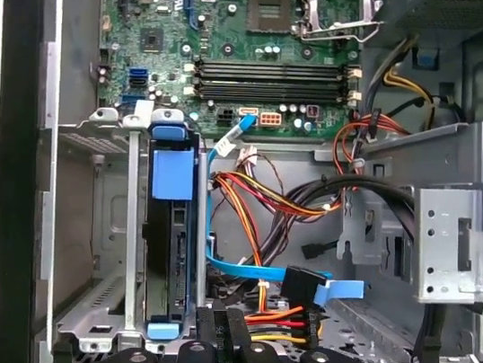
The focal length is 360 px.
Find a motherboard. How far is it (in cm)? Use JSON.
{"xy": [202, 41], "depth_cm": 33.8}
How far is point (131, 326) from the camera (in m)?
0.19
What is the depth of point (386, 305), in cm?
28.4
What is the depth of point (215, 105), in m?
0.33
